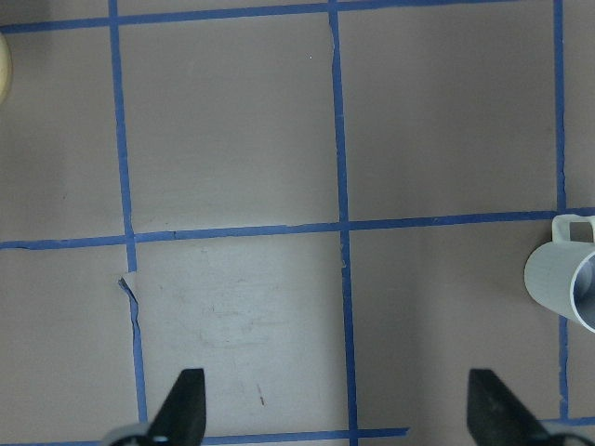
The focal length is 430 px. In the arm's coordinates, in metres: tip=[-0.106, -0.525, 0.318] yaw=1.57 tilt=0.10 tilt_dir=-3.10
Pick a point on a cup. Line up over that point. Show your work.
Cup: pixel (561, 267)
Going straight down, the gripper lands at: (315, 273)
Offset right in the image ~ 0.233 m
Offset up in the image ~ 0.009 m
Image right, in the arm's axes = (cos(yaw), sin(yaw)) = (cos(1.57), sin(1.57)) = (0.001, 1.000)
Image up, in the arm's axes = (-sin(yaw), cos(yaw)) = (-1.000, 0.001)
Move = offset right * image right + offset up * image up = 0.233 * (0.001, 1.000) + 0.009 * (-1.000, 0.001) = (-0.009, 0.233) m
New position = tip + move = (-0.106, -0.525) + (-0.009, 0.233) = (-0.115, -0.292) m
Distance to move = sqrt((-0.009)**2 + 0.233**2) = 0.233 m
Lined up before the move (within 0.02 m)? 0.233 >= 0.02, so no
